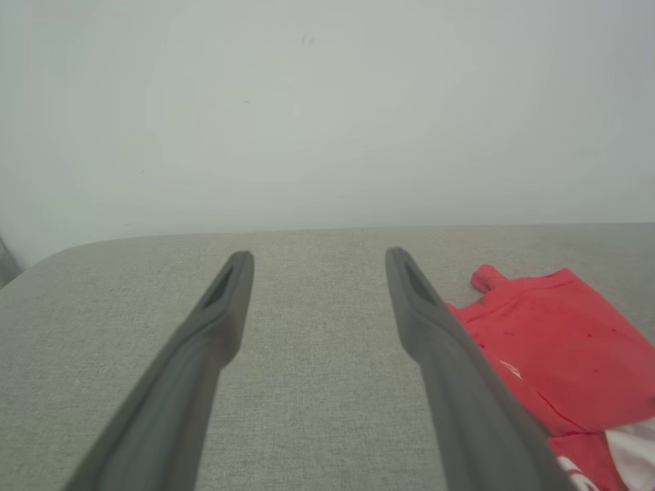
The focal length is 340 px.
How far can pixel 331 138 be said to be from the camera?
0.602 metres

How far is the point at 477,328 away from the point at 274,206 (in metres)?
0.466

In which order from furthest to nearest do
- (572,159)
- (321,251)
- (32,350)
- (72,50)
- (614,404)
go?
(572,159) → (72,50) → (321,251) → (32,350) → (614,404)

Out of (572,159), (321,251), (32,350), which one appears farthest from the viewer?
(572,159)

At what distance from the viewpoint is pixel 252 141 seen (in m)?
0.600

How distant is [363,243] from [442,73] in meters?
0.341

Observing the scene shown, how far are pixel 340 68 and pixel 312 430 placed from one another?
526 millimetres

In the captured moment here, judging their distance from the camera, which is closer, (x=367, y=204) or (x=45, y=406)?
(x=45, y=406)

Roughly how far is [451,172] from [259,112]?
1.242 ft

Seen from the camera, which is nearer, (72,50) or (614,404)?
(614,404)

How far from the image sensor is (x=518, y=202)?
2.250 feet

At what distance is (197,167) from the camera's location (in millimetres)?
621

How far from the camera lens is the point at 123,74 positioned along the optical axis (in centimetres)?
53.6

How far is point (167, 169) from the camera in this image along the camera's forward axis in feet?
2.037

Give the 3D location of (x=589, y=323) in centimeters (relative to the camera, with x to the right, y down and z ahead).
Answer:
(22.3, 6.7, 27.5)

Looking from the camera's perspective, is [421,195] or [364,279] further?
[421,195]

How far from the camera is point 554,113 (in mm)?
595

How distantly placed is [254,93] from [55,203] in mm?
455

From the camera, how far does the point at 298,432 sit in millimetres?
236

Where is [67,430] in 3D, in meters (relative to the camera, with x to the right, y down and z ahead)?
(-0.188, 0.135, 0.240)

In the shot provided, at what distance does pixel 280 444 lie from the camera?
0.756 feet

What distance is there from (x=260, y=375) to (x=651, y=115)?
0.839m

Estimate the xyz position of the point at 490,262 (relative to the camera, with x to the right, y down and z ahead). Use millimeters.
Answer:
(201, 21, 406)
